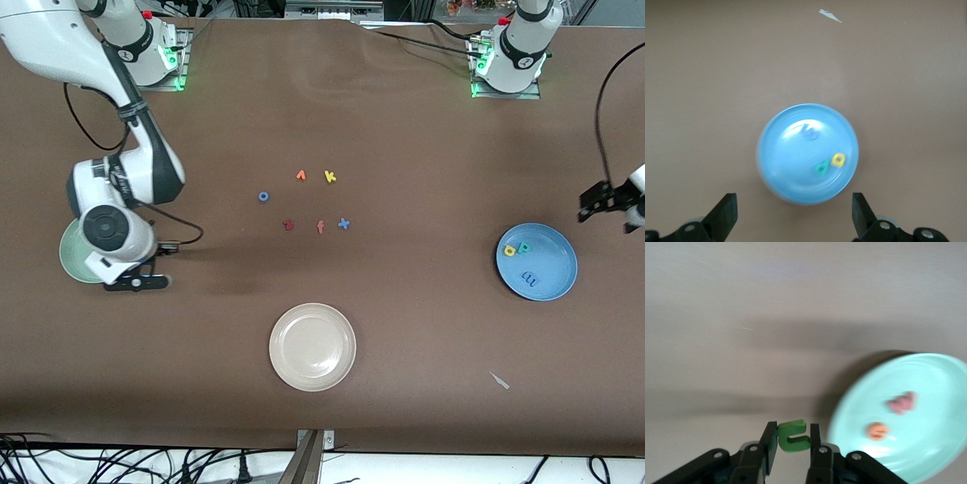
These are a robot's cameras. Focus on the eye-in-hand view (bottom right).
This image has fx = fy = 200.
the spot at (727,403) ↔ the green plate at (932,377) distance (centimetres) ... 25.0
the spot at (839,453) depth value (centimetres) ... 12.0
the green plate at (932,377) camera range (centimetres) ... 24.4
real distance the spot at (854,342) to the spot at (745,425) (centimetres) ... 15.7
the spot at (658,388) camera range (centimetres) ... 19.6
